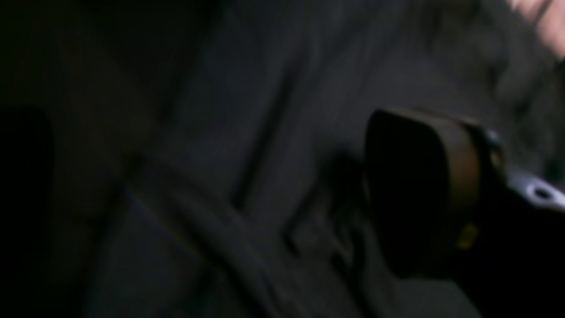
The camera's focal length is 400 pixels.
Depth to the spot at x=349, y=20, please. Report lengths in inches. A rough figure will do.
14 in.
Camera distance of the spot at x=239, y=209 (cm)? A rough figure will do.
27 cm.
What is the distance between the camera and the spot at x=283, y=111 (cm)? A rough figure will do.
30 cm.
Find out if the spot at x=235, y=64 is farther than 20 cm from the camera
Yes.
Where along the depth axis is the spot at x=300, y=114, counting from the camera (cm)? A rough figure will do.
31 cm.
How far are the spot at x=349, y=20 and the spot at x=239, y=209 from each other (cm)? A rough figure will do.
19 cm.
